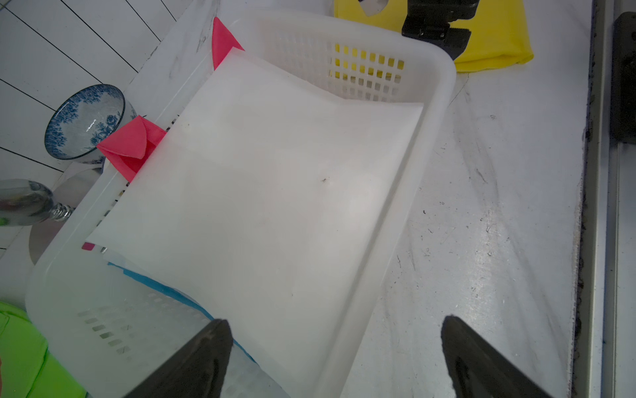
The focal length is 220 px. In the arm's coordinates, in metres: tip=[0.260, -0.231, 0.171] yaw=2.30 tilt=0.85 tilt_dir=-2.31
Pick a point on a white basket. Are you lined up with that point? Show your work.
White basket: at (113, 328)
Where the gripper would land if lowered vertically: (337, 312)
Offset right in the picture ≈ -0.183 m
Offset up in the picture ≈ -0.012 m
Picture right, in the arm's axes = (cos(yaw), sin(yaw)) = (cos(2.30), sin(2.30)) = (-0.666, 0.746)
Picture up, in the arm's axes = (-sin(yaw), cos(yaw)) = (-0.746, -0.666)
Move = offset right × picture right + offset up × picture up = -0.183 × (-0.666, 0.746) + (-0.012) × (-0.746, -0.666) = (0.131, -0.129) m
Target = tip + move = (0.260, -0.231) + (0.131, -0.129) = (0.391, -0.360) m
Length of the move = √(0.131² + (-0.129)²) = 0.184 m
Lined up (within 0.02 m)? 0.184 ≥ 0.02, so no
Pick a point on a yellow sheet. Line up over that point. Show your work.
Yellow sheet: at (498, 47)
Where the gripper would land if lowered vertically: (337, 312)
Offset right in the picture ≈ 0.218 m
Offset up in the picture ≈ 0.296 m
Picture right, in the arm's axes = (cos(yaw), sin(yaw)) = (cos(2.30), sin(2.30)) = (-0.666, 0.746)
Picture up, in the arm's axes = (-sin(yaw), cos(yaw)) = (-0.746, -0.666)
Move = offset right × picture right + offset up × picture up = 0.218 × (-0.666, 0.746) + 0.296 × (-0.746, -0.666) = (-0.366, -0.035) m
Target = tip + move = (0.260, -0.231) + (-0.366, -0.035) = (-0.106, -0.266) m
Length of the move = √((-0.366)² + (-0.035)²) = 0.368 m
Lined up already (within 0.02 m)? 0.368 ≥ 0.02, so no
